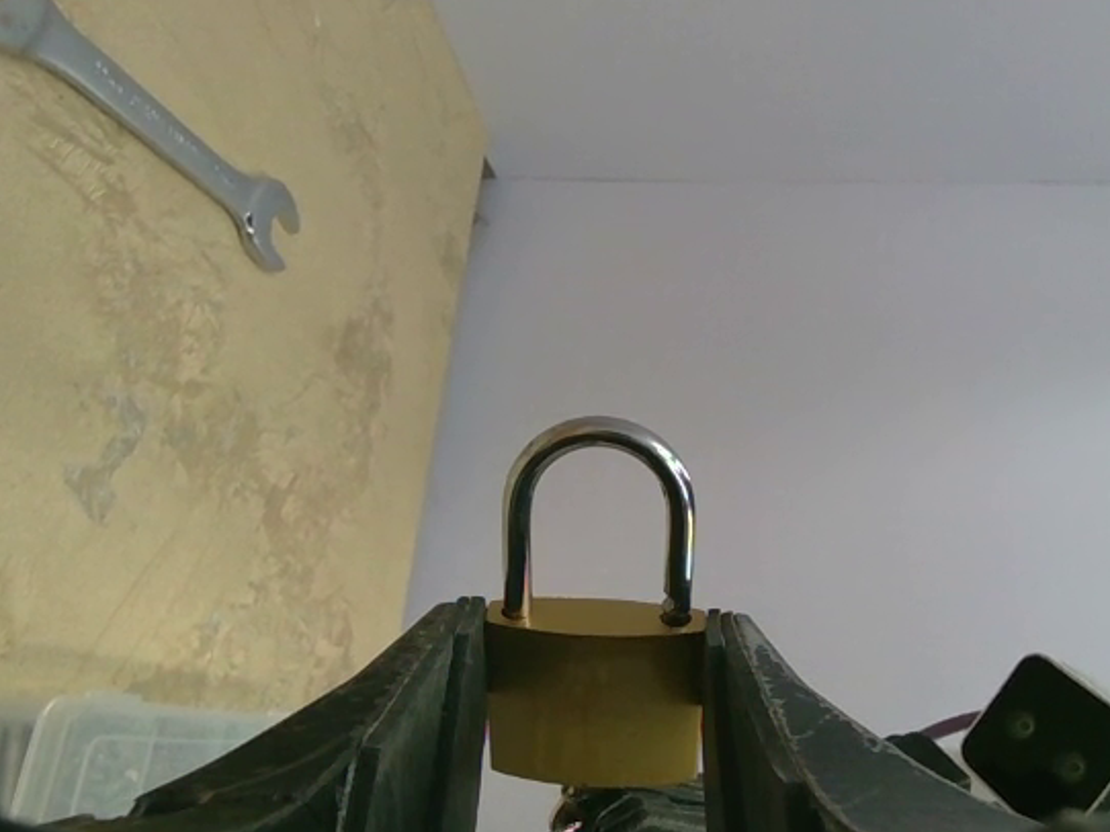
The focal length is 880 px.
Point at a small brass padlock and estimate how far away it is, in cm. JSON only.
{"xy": [590, 656], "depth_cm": 13.7}
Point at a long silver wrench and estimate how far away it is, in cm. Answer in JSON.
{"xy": [41, 37], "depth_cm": 32.2}
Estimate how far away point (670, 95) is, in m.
0.761
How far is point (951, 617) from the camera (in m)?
0.701
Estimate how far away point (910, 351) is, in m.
0.780
